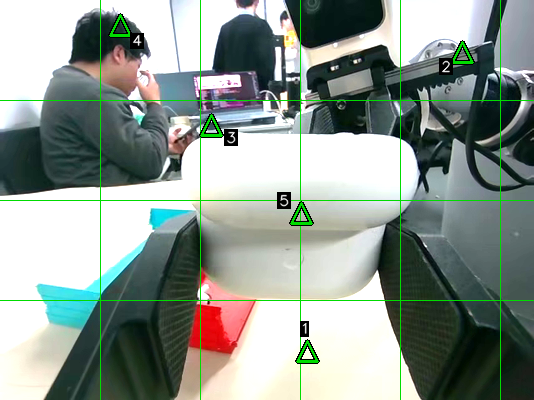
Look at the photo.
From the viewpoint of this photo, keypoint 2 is 137 millimetres away.
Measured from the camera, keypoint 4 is 935 millimetres away.
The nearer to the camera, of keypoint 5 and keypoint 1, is keypoint 5.
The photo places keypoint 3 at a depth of 1293 millimetres.
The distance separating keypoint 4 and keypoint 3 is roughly 460 millimetres.
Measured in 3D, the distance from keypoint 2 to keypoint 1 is 198 millimetres.
